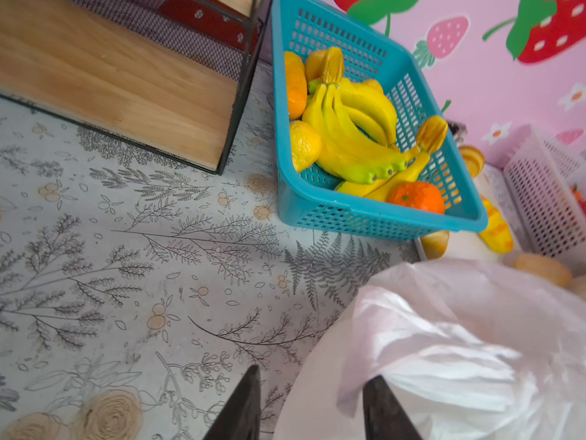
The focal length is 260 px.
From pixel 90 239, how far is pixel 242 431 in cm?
23.2

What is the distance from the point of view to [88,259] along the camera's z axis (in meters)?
0.23

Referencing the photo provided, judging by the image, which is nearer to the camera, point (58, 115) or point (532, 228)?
point (58, 115)

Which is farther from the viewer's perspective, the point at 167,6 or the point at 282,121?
the point at 167,6

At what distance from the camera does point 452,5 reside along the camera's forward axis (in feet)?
1.38

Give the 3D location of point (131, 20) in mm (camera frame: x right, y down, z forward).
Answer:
(-221, -257, 390)

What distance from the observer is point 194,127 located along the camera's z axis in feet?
1.05

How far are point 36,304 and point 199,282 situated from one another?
0.364 feet

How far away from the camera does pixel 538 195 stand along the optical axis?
51.3 centimetres

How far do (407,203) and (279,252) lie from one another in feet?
0.56

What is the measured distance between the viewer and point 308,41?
0.43 meters

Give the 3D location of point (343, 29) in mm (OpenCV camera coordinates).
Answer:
(83, -287, 428)

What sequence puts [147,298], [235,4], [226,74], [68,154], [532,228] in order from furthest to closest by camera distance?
1. [532,228]
2. [226,74]
3. [68,154]
4. [147,298]
5. [235,4]

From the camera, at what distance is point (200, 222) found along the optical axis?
282 millimetres

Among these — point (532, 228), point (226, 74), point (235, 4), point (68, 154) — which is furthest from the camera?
point (532, 228)

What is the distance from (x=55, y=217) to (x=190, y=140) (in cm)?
13.8

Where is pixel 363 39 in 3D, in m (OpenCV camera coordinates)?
(0.120, -0.281, 0.439)

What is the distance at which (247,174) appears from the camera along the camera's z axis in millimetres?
333

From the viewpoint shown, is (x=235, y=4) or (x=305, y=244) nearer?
(x=235, y=4)

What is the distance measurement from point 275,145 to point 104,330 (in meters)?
0.27

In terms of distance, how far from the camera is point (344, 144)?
1.224 feet

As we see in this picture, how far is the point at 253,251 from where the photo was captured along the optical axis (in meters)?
0.29

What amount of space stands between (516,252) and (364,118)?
0.38 meters
